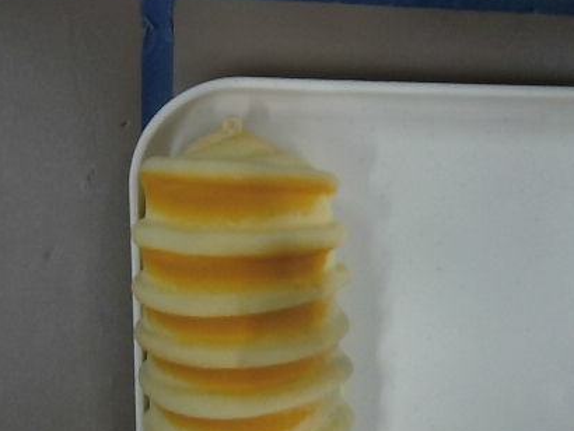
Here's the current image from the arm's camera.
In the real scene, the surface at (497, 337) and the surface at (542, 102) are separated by 81 millimetres, point to point.
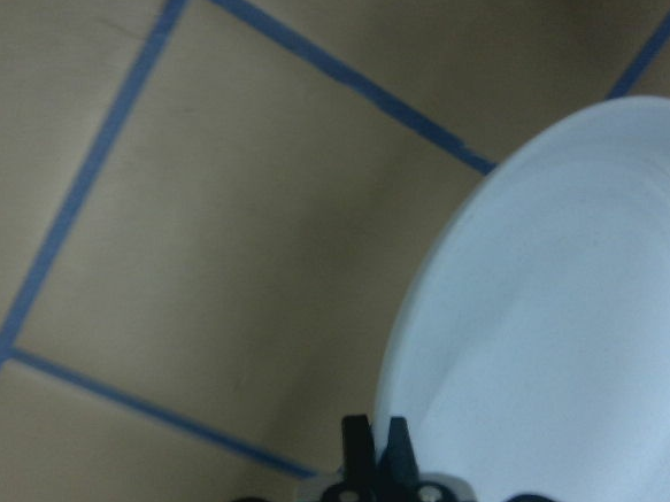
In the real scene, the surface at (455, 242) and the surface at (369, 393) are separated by 220 millimetres, point to point.
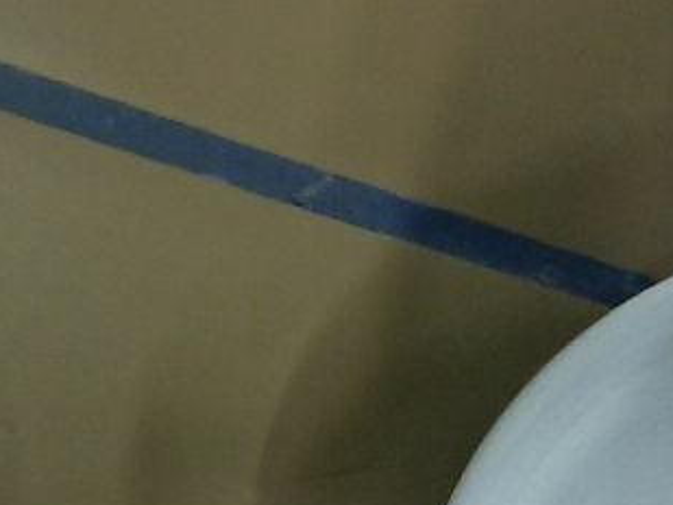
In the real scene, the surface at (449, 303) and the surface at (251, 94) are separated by 74 millimetres, point to point.
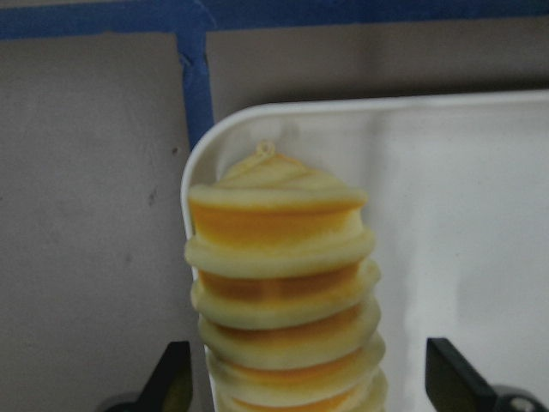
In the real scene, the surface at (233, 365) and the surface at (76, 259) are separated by 88 millimetres, point to point.
